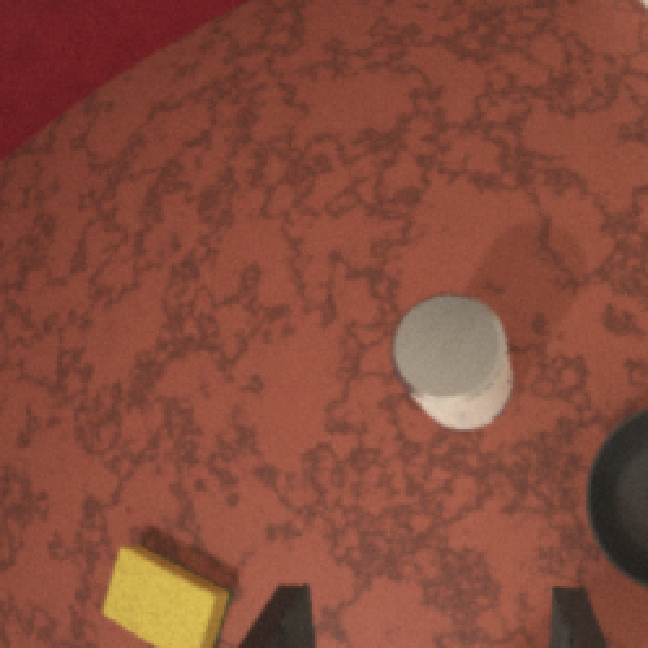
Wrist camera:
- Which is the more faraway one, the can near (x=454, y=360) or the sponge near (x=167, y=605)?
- the sponge
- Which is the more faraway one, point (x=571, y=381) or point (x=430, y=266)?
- point (x=430, y=266)
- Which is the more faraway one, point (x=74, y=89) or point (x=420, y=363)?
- point (x=74, y=89)
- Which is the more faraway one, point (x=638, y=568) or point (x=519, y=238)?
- point (x=519, y=238)
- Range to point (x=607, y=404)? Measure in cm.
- I'd estimate 43.8 centimeters.
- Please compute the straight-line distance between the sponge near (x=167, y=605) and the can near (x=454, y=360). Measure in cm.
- Around 31.1 centimeters, point to point.
